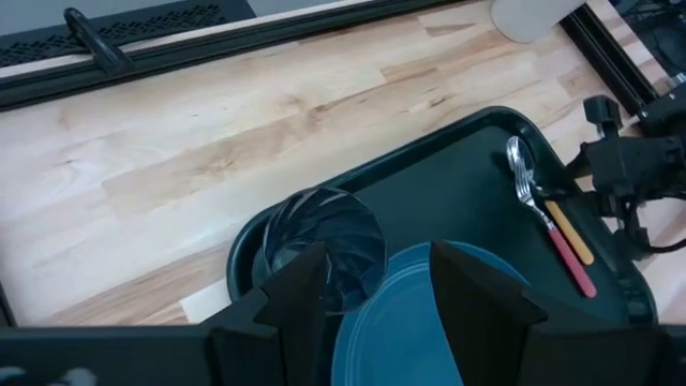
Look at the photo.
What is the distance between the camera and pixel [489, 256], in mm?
approximately 377mm

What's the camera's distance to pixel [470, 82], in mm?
approximately 511mm

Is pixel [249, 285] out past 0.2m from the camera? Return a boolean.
true

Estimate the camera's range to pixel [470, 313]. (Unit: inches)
approximately 3.1in

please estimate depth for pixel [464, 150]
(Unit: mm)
approximately 462mm

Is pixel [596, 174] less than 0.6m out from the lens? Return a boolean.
true

